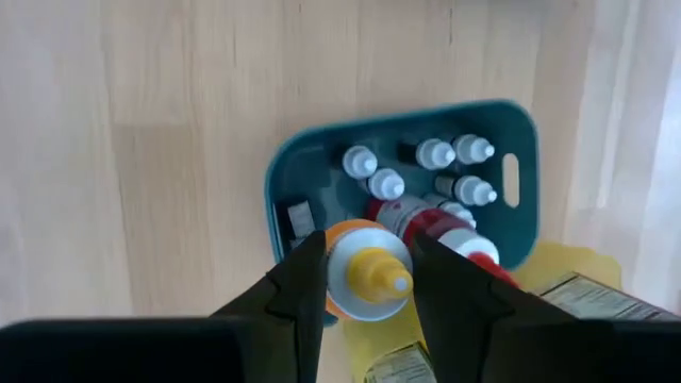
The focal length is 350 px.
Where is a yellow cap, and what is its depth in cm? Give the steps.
Position in the image: (379, 277)
Opposite edges: (347, 275), (410, 275)
Apparent span = 410 - 347 = 63 px
Physical span: about 1.8 cm
Distance = focal length * physical span / apparent span = 350 * 1.8 / 63 = 10.0 cm
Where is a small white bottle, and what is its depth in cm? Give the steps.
Position in the image: (474, 149)
Opposite edges: (471, 134), (476, 163)
Apparent span = sqrt((476 - 471)^2 + (163 - 134)^2) = 29 px
Physical span: about 1.8 cm
Distance = focal length * physical span / apparent span = 350 * 1.8 / 29 = 21.7 cm
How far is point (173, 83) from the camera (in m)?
0.19
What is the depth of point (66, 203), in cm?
18.9
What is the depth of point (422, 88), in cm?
23.4
